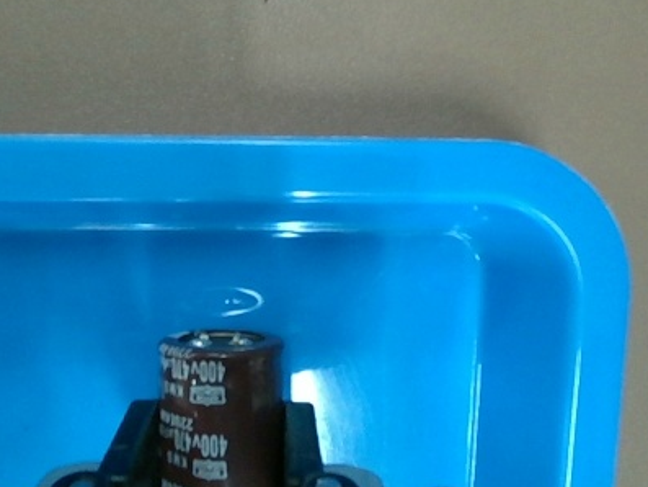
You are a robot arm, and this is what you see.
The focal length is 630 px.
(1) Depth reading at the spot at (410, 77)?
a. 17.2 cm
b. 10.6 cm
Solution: a.
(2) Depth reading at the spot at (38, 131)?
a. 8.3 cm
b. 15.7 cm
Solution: b.
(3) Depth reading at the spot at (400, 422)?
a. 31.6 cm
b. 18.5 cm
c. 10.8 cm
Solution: b.
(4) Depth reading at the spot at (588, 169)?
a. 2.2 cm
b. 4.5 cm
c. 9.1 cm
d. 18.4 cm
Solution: d.
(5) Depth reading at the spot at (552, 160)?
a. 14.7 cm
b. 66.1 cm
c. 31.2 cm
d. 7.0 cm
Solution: a.
